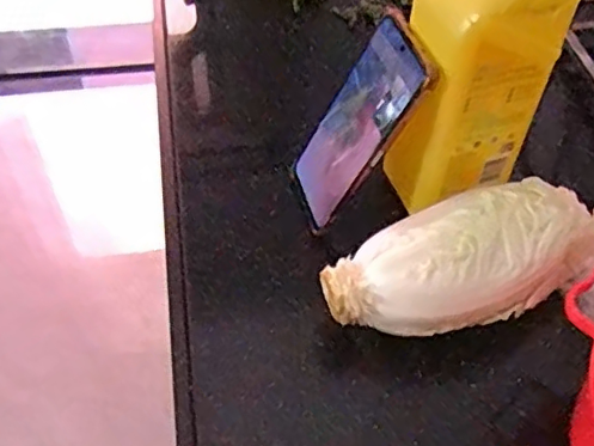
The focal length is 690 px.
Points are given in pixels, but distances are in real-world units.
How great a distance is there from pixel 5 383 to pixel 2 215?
1.783 ft

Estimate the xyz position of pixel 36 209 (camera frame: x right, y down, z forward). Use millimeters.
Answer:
(-662, -33, 1752)

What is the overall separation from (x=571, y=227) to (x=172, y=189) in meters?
0.304

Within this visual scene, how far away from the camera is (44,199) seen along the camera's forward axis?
176.7 centimetres

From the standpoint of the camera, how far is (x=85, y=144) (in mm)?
1987

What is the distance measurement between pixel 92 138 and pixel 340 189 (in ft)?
5.318

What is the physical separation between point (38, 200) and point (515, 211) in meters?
1.540

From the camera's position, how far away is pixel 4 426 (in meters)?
1.248

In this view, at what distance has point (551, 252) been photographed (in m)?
0.445

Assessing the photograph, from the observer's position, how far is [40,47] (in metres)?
2.168

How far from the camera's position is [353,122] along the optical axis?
0.507 metres

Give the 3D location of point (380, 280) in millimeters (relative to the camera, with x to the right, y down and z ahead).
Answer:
(54, 37, 447)

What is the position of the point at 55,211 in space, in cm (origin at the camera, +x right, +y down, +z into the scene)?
(-61.2, -3.0, 174.7)

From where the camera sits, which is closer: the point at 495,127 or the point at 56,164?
the point at 495,127

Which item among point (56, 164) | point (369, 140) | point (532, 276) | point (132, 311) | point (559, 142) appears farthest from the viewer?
point (56, 164)

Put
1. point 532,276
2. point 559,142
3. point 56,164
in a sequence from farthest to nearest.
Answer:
point 56,164, point 559,142, point 532,276

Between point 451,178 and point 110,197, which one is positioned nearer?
point 451,178

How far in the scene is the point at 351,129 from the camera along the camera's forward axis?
507 millimetres

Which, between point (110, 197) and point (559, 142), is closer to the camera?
point (559, 142)

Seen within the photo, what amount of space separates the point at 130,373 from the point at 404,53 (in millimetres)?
987

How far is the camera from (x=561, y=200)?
18.20 inches

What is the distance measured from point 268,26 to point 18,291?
105.8cm

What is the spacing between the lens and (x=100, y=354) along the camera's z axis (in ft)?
4.407
